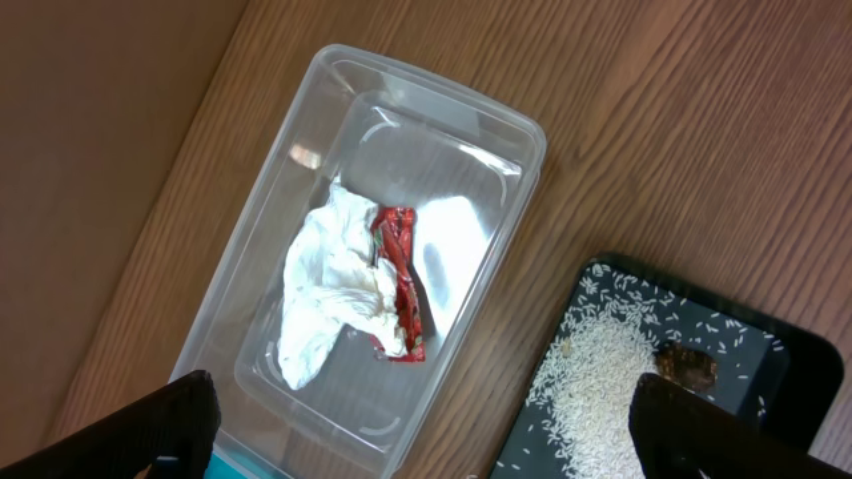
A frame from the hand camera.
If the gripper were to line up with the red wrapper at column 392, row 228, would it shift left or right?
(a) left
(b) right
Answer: a
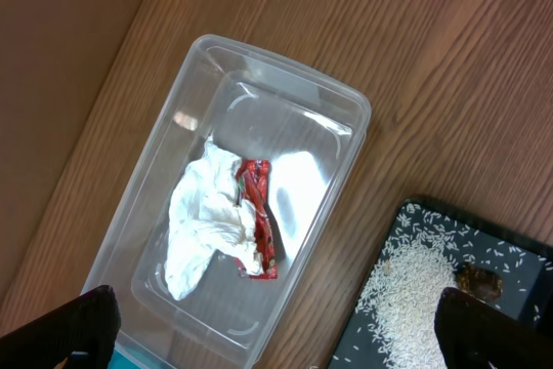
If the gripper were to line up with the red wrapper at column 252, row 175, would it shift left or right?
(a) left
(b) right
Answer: a
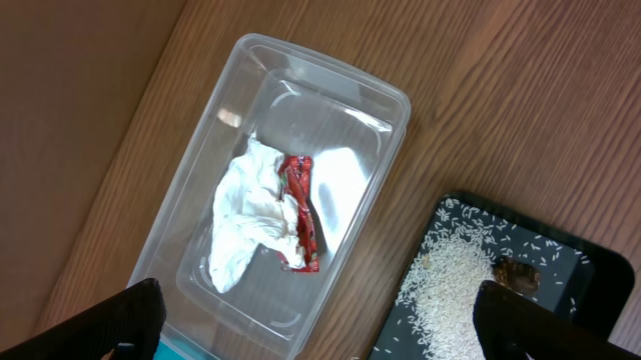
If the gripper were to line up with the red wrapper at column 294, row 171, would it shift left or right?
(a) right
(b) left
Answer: b
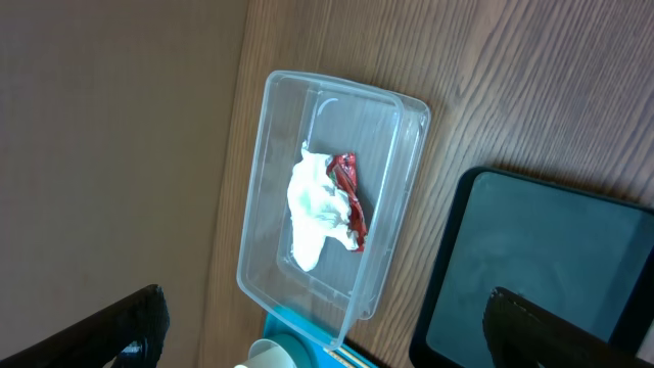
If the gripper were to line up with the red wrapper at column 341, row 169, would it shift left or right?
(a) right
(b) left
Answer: a
